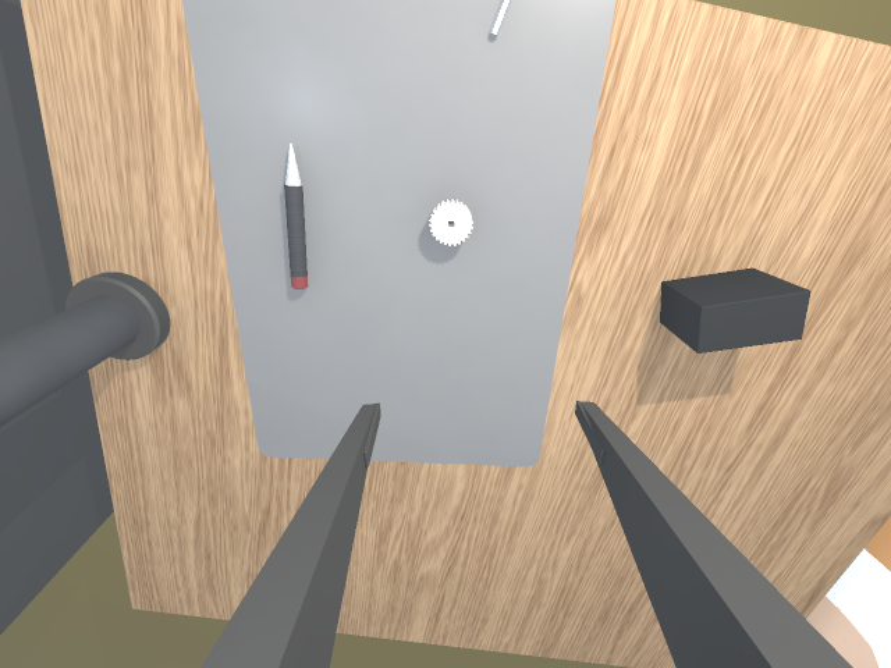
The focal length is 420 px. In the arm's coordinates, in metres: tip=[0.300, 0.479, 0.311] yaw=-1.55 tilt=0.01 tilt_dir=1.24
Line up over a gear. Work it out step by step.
Gear: pixel (451, 230)
Where the gripper would land: (458, 243)
Gap right in the picture ≈ -0.006 m
Gap up in the picture ≈ 0.011 m
Picture right, in the arm's axes = (cos(yaw), sin(yaw)) = (cos(-1.55), sin(-1.55)) = (0.021, -1.000)
Picture up, in the arm's axes = (-sin(yaw), cos(yaw)) = (1.000, 0.021)
Move = gap right · picture right + gap up · picture up = -0.006 · (0.021, -1.000) + 0.011 · (1.000, 0.021) = (0.011, 0.006) m
Goal = tip + move = (0.300, 0.479) + (0.011, 0.006) = (0.311, 0.485) m
Length of the move = √(0.011² + 0.006²) = 0.013 m
Lined up already (within 0.02 m)? 0.013 < 0.02, so yes
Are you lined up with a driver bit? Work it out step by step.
Driver bit: pixel (500, 17)
Where the gripper would land: (458, 243)
Gap right in the picture ≈ 0.033 m
Gap up in the picture ≈ 0.171 m
Picture right, in the arm's axes = (cos(yaw), sin(yaw)) = (cos(-1.55), sin(-1.55)) = (0.021, -1.000)
Picture up, in the arm's axes = (-sin(yaw), cos(yaw)) = (1.000, 0.021)
Move = gap right · picture right + gap up · picture up = 0.033 · (0.021, -1.000) + 0.171 · (1.000, 0.021) = (0.172, -0.029) m
Goal = tip + move = (0.300, 0.479) + (0.172, -0.029) = (0.472, 0.450) m
Length of the move = √(0.172² + (-0.029)²) = 0.174 m
Lined up (within 0.02 m)? 0.174 ≥ 0.02, so no
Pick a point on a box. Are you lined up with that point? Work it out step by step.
Box: pixel (732, 309)
Where the gripper would land: (458, 243)
Gap right in the picture ≈ 0.229 m
Gap up in the picture ≈ -0.047 m
Picture right, in the arm's axes = (cos(yaw), sin(yaw)) = (cos(-1.55), sin(-1.55)) = (0.021, -1.000)
Picture up, in the arm's axes = (-sin(yaw), cos(yaw)) = (1.000, 0.021)
Move = gap right · picture right + gap up · picture up = 0.229 · (0.021, -1.000) + (-0.047) · (1.000, 0.021) = (-0.042, -0.230) m
Goal = tip + move = (0.300, 0.479) + (-0.042, -0.230) = (0.258, 0.249) m
Length of the move = √((-0.042)² + (-0.230)²) = 0.234 m
Lined up (within 0.02 m)? 0.234 ≥ 0.02, so no
